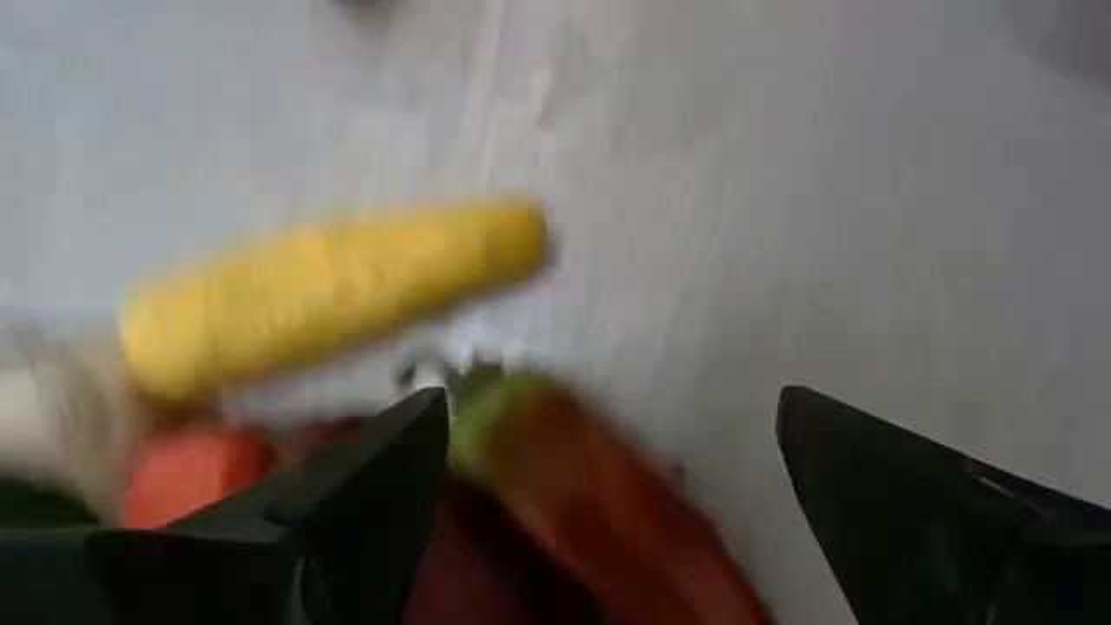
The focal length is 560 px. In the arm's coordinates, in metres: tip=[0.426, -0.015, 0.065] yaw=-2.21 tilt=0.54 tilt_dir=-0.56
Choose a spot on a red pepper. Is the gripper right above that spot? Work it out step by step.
Red pepper: pixel (504, 448)
Where the gripper would land: (605, 419)
Offset right in the picture ~ -0.026 m
Offset up in the picture ~ -0.007 m
Picture right, in the arm's axes = (cos(yaw), sin(yaw)) = (cos(-2.21), sin(-2.21)) = (-0.597, -0.803)
Picture up, in the arm's axes = (-sin(yaw), cos(yaw)) = (0.803, -0.597)
Move = offset right * picture right + offset up * picture up = -0.026 * (-0.597, -0.803) + (-0.007) * (0.803, -0.597) = (0.010, 0.025) m
Target = tip + move = (0.426, -0.015) + (0.010, 0.025) = (0.436, 0.010) m
Distance to move = sqrt(0.010**2 + 0.025**2) = 0.027 m
Lined up (within 0.02 m)? 0.027 >= 0.02, so no
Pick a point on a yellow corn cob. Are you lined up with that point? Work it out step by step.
Yellow corn cob: pixel (306, 294)
Where the gripper would land: (605, 419)
Offset right in the picture ~ -0.079 m
Offset up in the picture ~ 0.033 m
Picture right, in the arm's axes = (cos(yaw), sin(yaw)) = (cos(-2.21), sin(-2.21)) = (-0.597, -0.803)
Picture up, in the arm's axes = (-sin(yaw), cos(yaw)) = (0.803, -0.597)
Move = offset right * picture right + offset up * picture up = -0.079 * (-0.597, -0.803) + 0.033 * (0.803, -0.597) = (0.074, 0.044) m
Target = tip + move = (0.426, -0.015) + (0.074, 0.044) = (0.500, 0.029) m
Distance to move = sqrt(0.074**2 + 0.044**2) = 0.086 m
Lined up (within 0.02 m)? 0.086 >= 0.02, so no
